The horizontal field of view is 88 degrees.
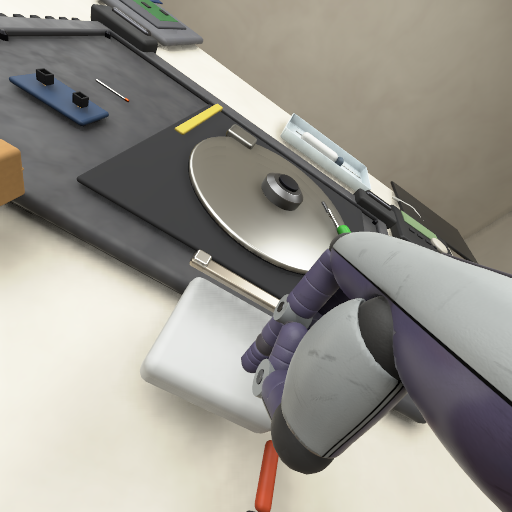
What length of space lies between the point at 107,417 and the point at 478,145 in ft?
9.569

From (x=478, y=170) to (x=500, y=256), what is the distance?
0.763 meters

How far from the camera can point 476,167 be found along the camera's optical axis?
2.237 metres

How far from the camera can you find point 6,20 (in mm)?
404

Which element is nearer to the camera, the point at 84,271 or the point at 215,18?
the point at 84,271

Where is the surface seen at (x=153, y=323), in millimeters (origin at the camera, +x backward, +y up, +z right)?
(-283, -73, -111)

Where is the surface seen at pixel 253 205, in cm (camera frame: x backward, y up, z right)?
(-42.1, 8.1, -0.4)

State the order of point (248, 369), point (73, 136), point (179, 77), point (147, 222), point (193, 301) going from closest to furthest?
point (248, 369), point (193, 301), point (147, 222), point (73, 136), point (179, 77)

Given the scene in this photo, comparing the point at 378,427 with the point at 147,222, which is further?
the point at 378,427

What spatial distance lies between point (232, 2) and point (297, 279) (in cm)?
246.3

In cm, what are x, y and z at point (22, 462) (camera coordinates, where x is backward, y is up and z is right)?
(-18.1, -14.3, -16.1)

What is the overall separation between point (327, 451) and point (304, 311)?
0.069 metres

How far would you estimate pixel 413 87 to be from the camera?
1.999 m

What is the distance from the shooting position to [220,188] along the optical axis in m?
0.403

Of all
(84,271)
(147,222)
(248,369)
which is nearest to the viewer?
(248,369)

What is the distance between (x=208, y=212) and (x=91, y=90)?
29.7 cm

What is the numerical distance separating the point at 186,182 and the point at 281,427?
36.0 cm

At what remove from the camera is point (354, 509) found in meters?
0.272

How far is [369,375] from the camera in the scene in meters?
0.072

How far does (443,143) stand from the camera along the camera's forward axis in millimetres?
2183

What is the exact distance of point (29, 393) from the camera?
203mm

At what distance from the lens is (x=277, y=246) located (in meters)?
0.387

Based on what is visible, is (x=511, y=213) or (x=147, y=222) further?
(x=511, y=213)
